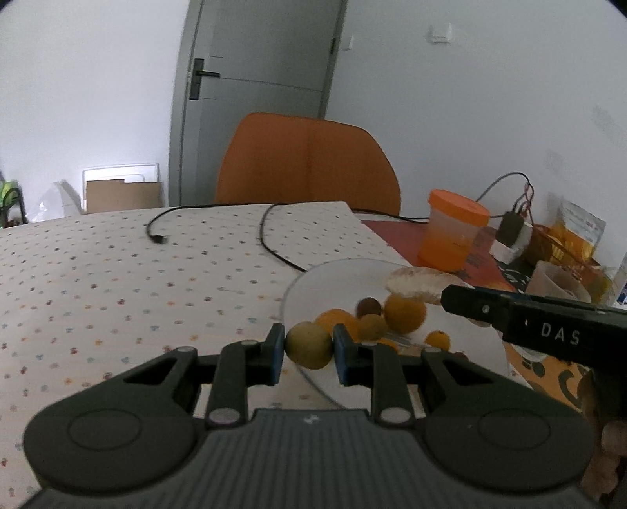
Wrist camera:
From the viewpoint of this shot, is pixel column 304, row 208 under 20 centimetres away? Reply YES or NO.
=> NO
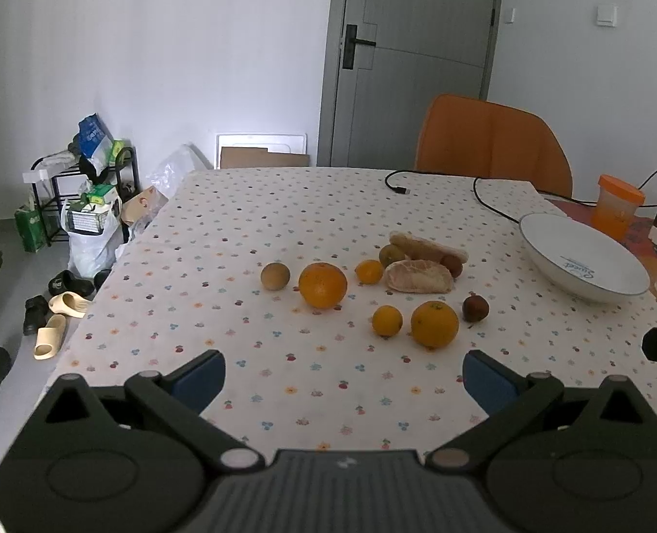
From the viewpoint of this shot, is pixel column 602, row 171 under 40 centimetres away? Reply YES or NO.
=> NO
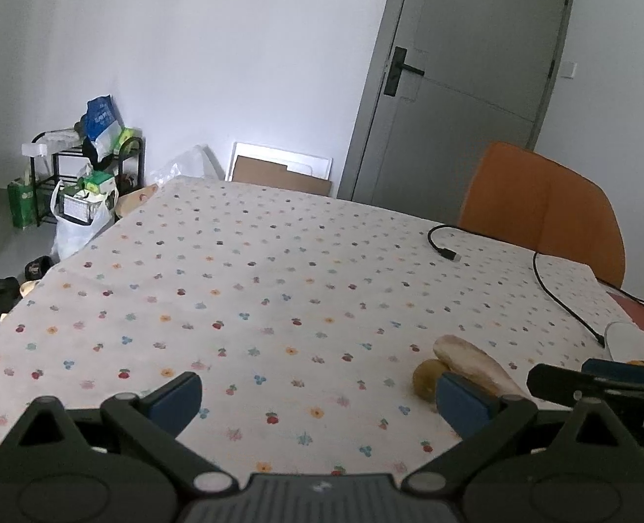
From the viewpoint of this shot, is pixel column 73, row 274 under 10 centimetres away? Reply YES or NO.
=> NO
